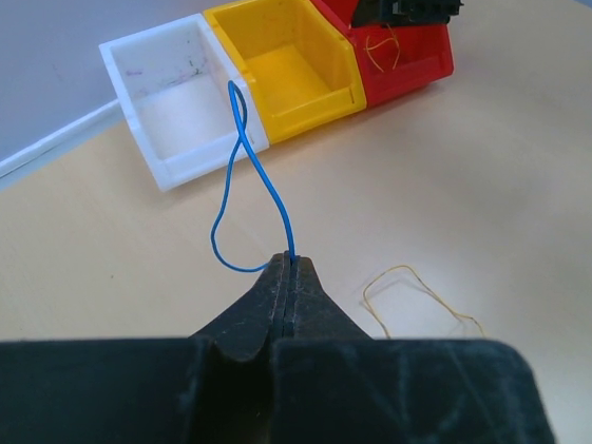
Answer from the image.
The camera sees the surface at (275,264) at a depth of 5.2 inches.
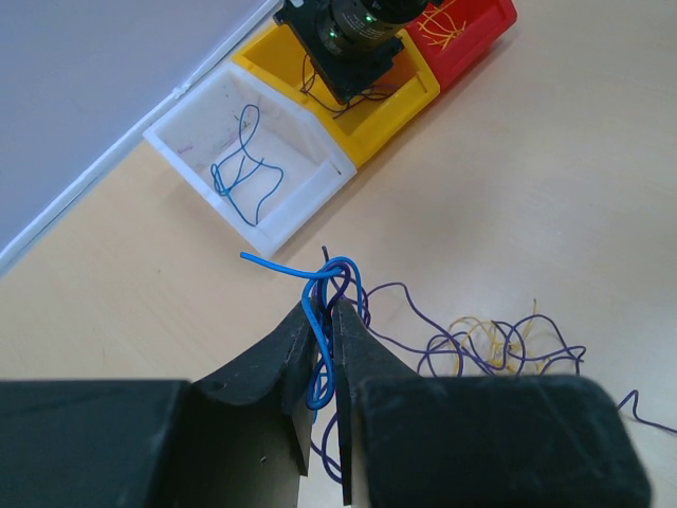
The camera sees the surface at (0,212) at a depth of 19.2 inches.
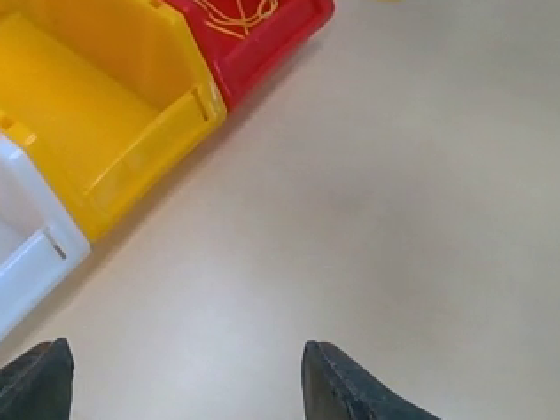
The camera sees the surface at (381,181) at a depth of 17.9 inches.
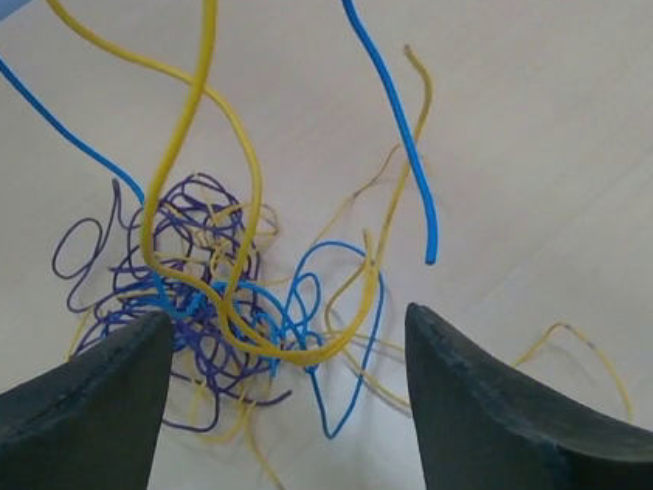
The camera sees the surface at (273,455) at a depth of 11.0 inches.
